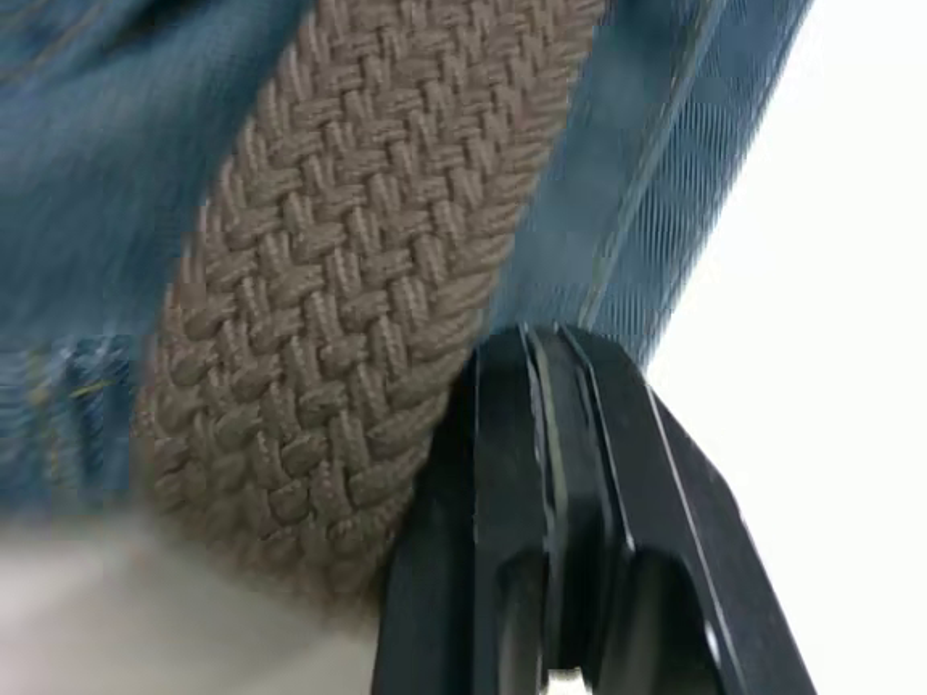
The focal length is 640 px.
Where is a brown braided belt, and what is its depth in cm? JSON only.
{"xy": [348, 248], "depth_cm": 6.3}
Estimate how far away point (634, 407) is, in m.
0.065
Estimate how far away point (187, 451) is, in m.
0.058
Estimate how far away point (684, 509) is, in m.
0.057
